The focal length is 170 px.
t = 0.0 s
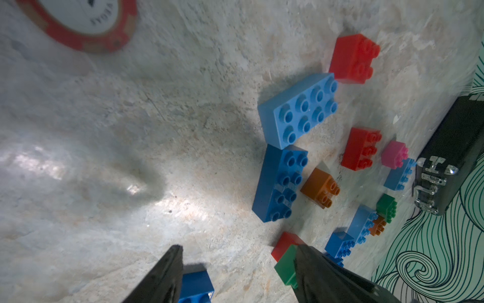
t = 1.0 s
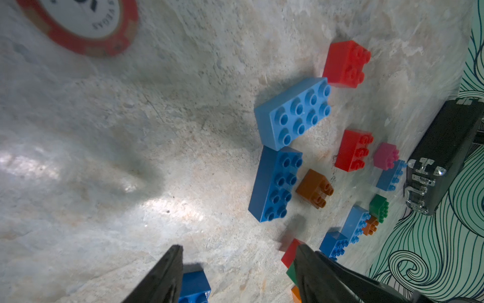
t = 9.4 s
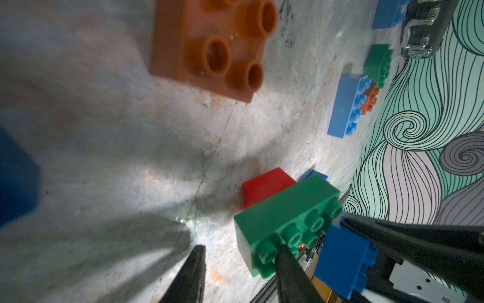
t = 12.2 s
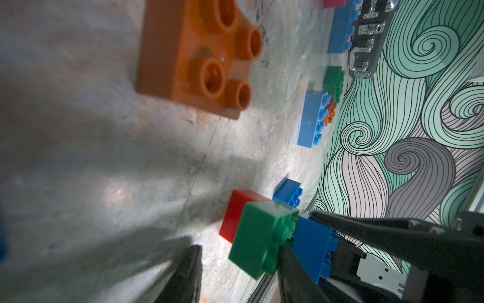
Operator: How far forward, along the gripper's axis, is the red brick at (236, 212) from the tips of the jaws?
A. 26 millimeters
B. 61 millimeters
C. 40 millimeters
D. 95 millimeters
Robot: A
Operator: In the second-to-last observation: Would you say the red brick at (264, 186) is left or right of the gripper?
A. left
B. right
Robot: B
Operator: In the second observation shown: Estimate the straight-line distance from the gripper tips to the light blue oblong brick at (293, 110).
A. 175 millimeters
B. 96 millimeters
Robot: B
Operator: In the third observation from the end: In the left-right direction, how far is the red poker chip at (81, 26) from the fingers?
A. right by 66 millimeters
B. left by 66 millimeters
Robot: B
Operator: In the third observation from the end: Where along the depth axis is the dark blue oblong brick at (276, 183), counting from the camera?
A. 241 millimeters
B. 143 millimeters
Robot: B
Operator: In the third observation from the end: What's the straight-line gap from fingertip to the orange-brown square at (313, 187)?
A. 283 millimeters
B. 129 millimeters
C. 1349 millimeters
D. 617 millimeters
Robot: B
